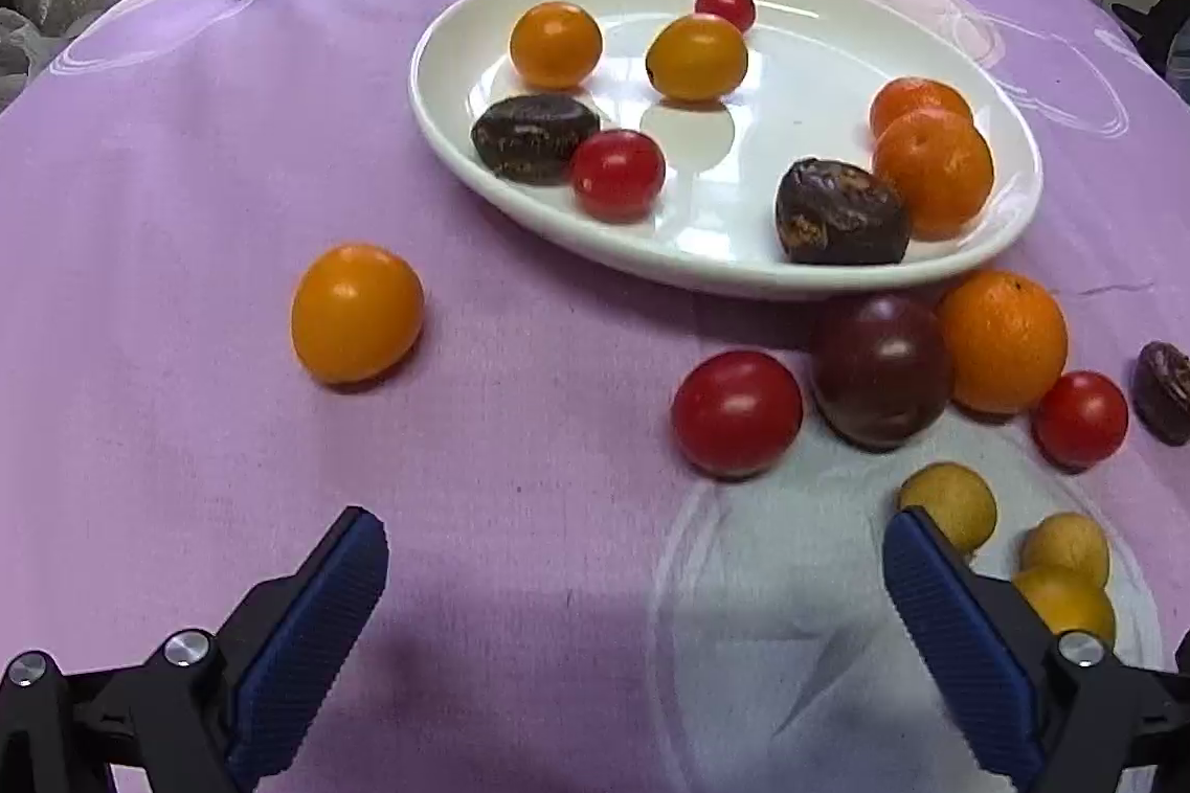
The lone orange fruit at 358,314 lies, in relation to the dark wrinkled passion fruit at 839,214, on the left side of it in the image.
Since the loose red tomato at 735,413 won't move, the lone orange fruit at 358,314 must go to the right in the image to meet it.
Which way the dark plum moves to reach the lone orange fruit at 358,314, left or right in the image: left.
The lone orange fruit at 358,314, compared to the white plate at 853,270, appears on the left side in the image.
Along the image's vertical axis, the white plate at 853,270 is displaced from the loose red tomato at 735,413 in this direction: up.
